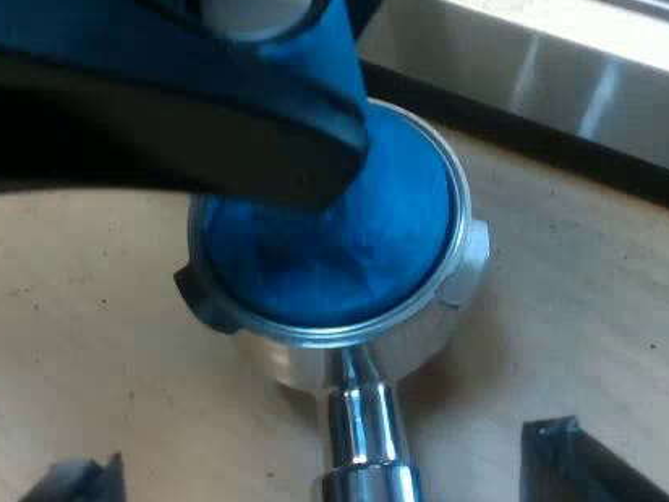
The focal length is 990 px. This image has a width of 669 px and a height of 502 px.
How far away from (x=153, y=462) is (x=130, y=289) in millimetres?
56

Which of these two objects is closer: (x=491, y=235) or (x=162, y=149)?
(x=162, y=149)

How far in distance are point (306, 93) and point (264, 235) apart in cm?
5.1

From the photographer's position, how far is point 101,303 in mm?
280

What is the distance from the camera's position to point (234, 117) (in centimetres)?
14.3

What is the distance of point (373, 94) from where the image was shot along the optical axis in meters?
0.32

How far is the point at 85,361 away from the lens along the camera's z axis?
0.27 meters

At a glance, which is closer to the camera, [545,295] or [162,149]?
[162,149]

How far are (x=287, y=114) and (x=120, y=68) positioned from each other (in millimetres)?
26

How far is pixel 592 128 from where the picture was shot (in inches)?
10.12

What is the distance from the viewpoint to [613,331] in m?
0.25

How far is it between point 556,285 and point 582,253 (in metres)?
0.01

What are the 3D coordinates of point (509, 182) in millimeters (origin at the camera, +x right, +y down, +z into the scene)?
(50, -20, 287)

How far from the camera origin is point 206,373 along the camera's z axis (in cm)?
26.2

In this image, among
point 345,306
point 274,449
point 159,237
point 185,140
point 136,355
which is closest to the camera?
point 185,140

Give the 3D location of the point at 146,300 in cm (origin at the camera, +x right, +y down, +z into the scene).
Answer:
(-5.3, 1.4, 27.8)

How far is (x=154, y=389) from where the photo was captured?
0.26 metres

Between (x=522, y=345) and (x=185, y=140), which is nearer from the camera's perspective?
(x=185, y=140)

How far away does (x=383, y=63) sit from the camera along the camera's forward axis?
0.933 feet

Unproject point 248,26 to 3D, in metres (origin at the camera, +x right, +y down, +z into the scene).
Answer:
(-0.013, -0.034, 0.149)

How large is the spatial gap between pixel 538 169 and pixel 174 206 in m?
0.11

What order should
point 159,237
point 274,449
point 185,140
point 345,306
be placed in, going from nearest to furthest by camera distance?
point 185,140, point 345,306, point 274,449, point 159,237

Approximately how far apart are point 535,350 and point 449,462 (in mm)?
38
